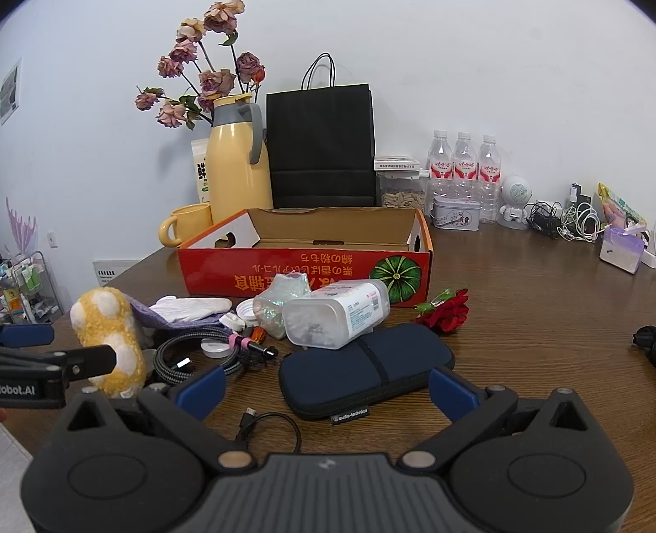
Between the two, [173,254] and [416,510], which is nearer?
[416,510]

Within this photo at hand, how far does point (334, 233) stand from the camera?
0.57m

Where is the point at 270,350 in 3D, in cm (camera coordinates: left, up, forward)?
(5.0, -7.2, 26.4)

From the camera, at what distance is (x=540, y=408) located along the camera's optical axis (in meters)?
0.07

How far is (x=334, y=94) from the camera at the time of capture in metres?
0.63

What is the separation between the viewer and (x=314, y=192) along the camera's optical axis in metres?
0.72

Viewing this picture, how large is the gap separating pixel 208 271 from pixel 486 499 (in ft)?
1.31

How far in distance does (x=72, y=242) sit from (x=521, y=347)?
1663mm

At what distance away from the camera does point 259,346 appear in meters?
0.27

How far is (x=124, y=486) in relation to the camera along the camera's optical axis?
37 millimetres

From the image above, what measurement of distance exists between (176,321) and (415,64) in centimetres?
76.7

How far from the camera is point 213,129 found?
587 millimetres

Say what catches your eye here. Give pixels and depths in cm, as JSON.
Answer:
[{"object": "navy pouch", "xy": [366, 369], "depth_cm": 22.3}]

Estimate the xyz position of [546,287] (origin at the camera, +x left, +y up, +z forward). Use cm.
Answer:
(-32.7, -2.4, 38.6)

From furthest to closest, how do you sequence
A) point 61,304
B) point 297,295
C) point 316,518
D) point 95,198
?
point 61,304, point 95,198, point 297,295, point 316,518

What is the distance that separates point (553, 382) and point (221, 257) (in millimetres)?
392

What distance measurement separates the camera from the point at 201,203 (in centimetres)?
71.1

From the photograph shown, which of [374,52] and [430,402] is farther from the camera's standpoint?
[374,52]
